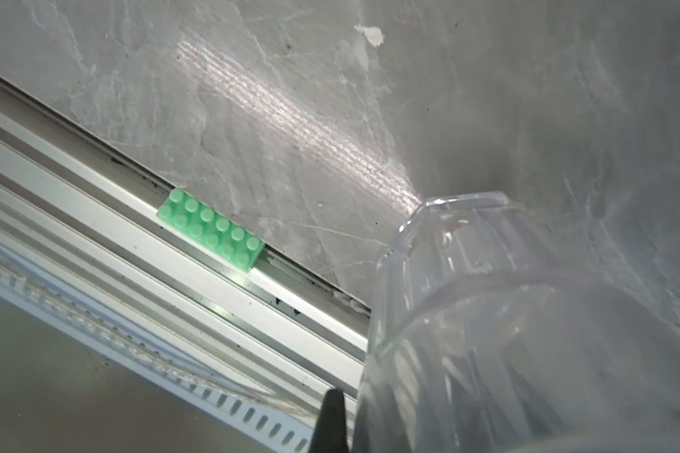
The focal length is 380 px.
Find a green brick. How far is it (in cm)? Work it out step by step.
Location: (186, 215)
Edges: (165, 201), (256, 258)
Apparent span = √((256 - 165)² + (258 - 201)²) = 107 px
Actual span ≈ 5.9 cm
Depth = focal length × actual span / apparent span = 380 × 5.9 / 107 = 21.0 cm
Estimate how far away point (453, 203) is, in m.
0.193
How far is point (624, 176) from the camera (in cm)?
17.5
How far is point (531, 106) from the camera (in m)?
0.171
